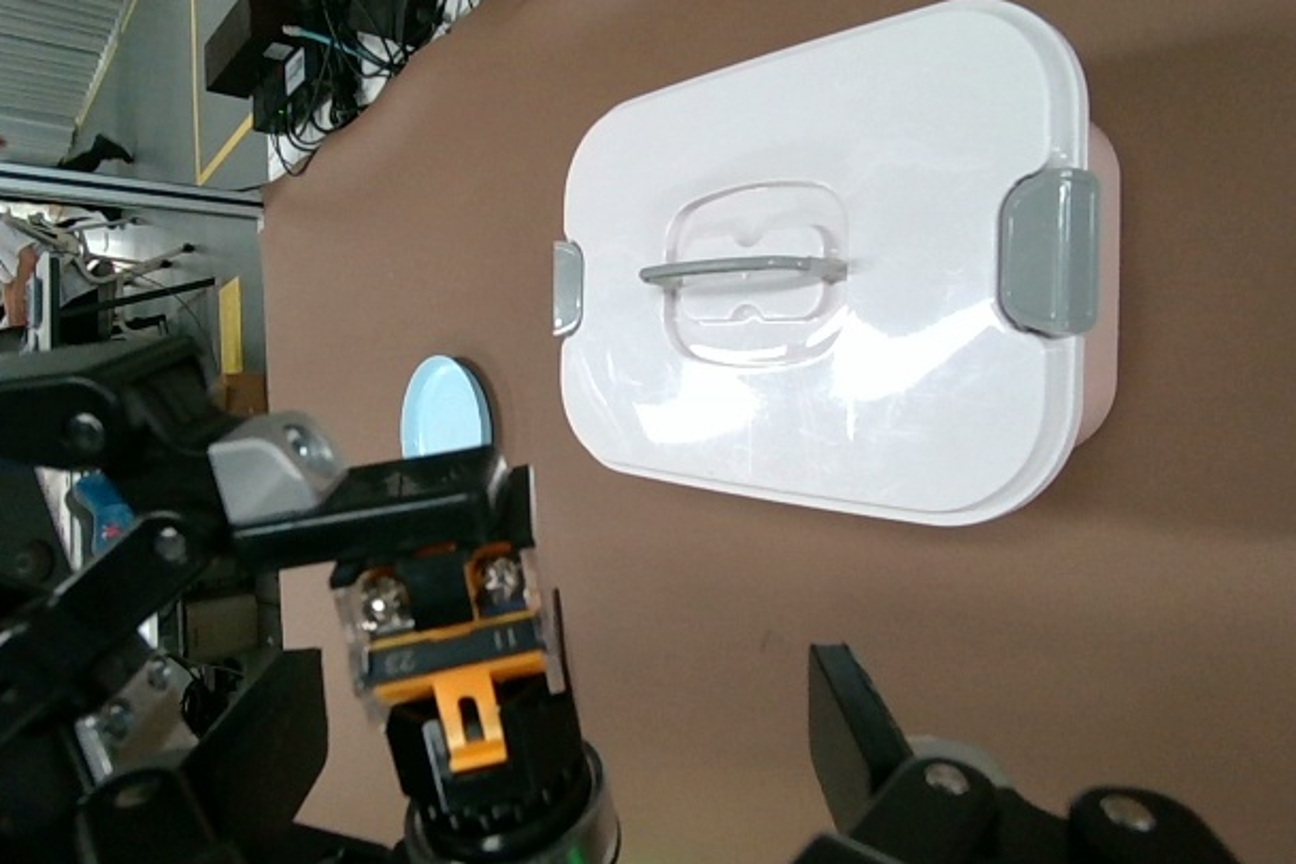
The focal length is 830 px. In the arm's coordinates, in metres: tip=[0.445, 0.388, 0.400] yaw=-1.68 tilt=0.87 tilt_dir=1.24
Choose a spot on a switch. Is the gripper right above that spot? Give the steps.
Switch: at (456, 667)
Going straight down, the gripper lands at: (1173, 491)
Offset right in the picture ≈ 0.036 m, ignoring height (the point only appears left of the landing spot because of the viewpoint)
Offset up in the picture ≈ 0.017 m, ignoring height (the point only appears below the landing spot because of the viewpoint)
Picture right, in the arm's axes = (cos(yaw), sin(yaw)) = (cos(-1.68), sin(-1.68)) = (-0.109, -0.994)
Picture up, in the arm's axes = (-sin(yaw), cos(yaw)) = (0.994, -0.109)
Move = offset right × picture right + offset up × picture up = 0.036 × (-0.109, -0.994) + 0.017 × (0.994, -0.109) = (0.013, -0.038) m
Target = tip + move = (0.445, 0.388) + (0.013, -0.038) = (0.458, 0.350) m
Length of the move = √(0.013² + (-0.038)²) = 0.040 m
Lined up (within 0.02 m)? 0.040 ≥ 0.02, so no
